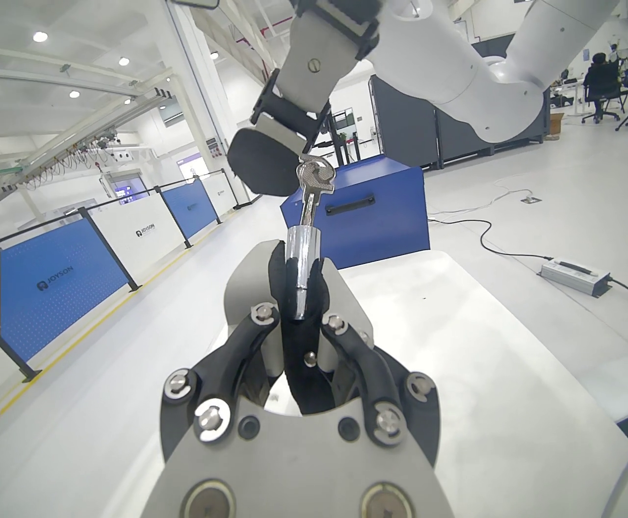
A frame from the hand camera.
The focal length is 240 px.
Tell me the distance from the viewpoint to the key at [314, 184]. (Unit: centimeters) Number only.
14.0
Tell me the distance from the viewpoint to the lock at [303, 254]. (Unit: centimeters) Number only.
12.3
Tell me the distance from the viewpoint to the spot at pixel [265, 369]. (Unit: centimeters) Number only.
8.7
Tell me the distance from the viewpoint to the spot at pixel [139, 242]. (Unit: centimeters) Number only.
340.8
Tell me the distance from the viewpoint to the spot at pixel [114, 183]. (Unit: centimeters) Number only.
491.3
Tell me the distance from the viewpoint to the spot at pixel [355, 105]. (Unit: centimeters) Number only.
523.1
